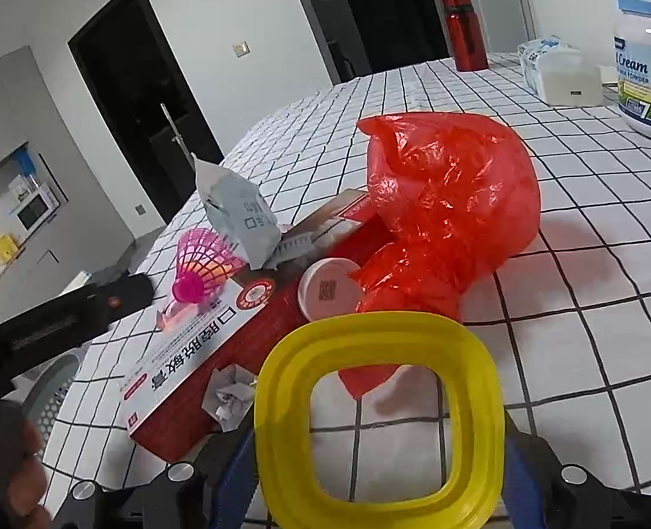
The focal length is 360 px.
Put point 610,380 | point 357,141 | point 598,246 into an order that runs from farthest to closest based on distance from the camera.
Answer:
point 357,141
point 598,246
point 610,380

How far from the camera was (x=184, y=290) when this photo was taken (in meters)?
0.204

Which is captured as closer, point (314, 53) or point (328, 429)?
point (328, 429)

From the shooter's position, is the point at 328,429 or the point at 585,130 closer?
the point at 328,429

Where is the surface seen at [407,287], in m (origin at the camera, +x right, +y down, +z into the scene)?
(0.032, 0.009, 0.139)

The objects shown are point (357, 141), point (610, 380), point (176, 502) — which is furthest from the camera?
point (357, 141)

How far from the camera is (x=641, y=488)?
0.072 meters

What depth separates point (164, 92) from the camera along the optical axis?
2.385m

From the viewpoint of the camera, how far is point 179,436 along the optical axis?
0.167 meters

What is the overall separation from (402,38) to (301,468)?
148.05 inches

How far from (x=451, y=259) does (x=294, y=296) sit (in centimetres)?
8.6

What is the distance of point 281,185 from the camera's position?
0.419 metres

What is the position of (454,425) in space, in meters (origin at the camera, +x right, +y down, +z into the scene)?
(0.037, 0.047, 0.093)

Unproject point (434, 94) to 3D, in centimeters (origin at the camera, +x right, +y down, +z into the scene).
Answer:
(17.3, -29.7, 54.3)

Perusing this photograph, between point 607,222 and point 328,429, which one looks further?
point 607,222

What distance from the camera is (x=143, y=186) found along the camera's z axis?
2.691 meters

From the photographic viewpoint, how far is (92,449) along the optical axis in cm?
20.5

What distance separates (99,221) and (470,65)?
3036 millimetres

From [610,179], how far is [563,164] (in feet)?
0.150

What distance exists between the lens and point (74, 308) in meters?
0.119

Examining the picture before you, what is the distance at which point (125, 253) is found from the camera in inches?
114.43

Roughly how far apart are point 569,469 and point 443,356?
4.8cm

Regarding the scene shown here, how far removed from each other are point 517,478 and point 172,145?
351.7 centimetres
